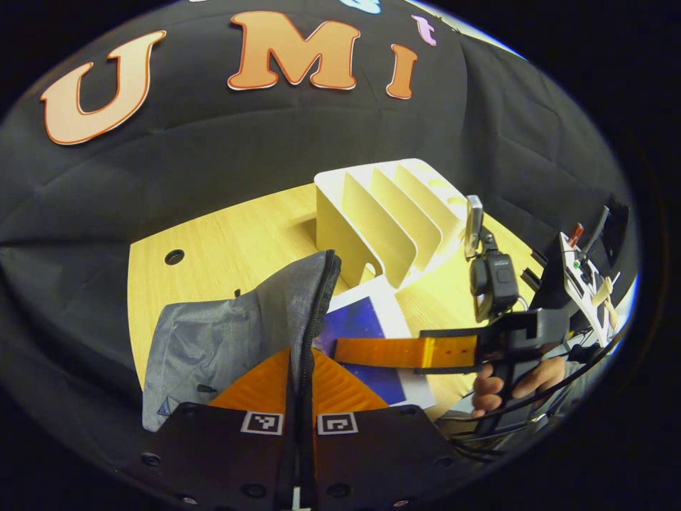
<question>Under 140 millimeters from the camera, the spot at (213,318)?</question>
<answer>no</answer>
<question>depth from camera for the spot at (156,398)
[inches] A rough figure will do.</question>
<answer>About 7 inches.</answer>
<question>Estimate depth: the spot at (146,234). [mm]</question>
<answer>The spot at (146,234) sits about 469 millimeters away.</answer>
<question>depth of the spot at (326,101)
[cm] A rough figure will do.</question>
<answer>It's roughly 51 centimeters from the lens.</answer>
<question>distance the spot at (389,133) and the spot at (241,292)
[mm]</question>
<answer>Around 768 millimeters, point to point.</answer>
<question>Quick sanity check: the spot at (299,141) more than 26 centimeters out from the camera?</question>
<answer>yes</answer>
